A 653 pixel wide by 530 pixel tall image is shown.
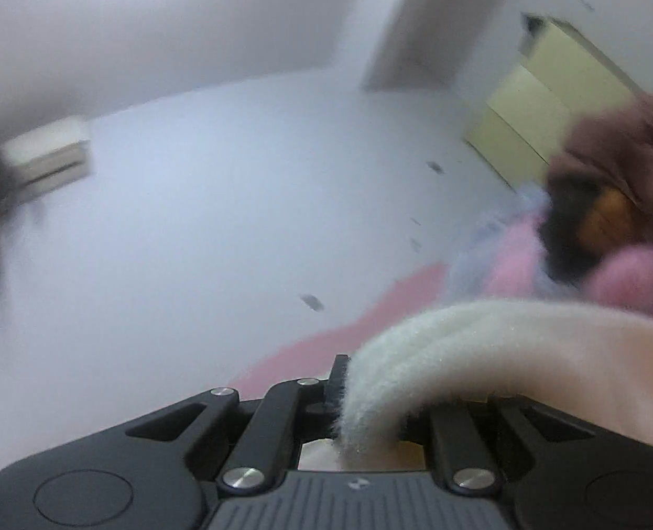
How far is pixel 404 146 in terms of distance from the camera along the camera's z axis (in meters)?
2.416

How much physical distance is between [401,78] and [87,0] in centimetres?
243.0

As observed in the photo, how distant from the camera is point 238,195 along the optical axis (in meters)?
1.874

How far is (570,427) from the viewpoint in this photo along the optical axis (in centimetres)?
6.3

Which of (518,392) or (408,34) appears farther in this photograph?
(408,34)

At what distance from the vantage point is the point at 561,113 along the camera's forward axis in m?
1.824

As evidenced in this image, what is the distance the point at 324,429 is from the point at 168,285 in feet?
5.235

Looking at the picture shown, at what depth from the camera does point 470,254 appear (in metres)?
1.166

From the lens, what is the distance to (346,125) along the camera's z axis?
7.815ft

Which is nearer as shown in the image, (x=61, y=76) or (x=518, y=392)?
(x=518, y=392)

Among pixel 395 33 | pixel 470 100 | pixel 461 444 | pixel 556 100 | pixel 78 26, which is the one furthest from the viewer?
pixel 470 100

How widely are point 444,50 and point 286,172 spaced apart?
185.2cm

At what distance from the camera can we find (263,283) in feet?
5.412

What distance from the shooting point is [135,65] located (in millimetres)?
1735

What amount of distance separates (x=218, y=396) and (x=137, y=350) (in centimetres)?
149.8

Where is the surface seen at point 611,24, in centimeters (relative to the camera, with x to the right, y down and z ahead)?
(171.2, -151.7, 157.8)

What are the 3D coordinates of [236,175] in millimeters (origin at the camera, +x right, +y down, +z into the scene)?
(-465, -460, 1939)

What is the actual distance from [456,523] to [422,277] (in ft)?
5.899

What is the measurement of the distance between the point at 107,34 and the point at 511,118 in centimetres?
233.3

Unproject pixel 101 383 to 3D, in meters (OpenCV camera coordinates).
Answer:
(-0.867, 0.441, 1.269)

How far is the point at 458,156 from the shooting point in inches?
99.02

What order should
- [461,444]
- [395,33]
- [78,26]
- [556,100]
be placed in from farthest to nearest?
[395,33]
[556,100]
[78,26]
[461,444]

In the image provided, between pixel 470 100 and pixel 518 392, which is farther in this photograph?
pixel 470 100
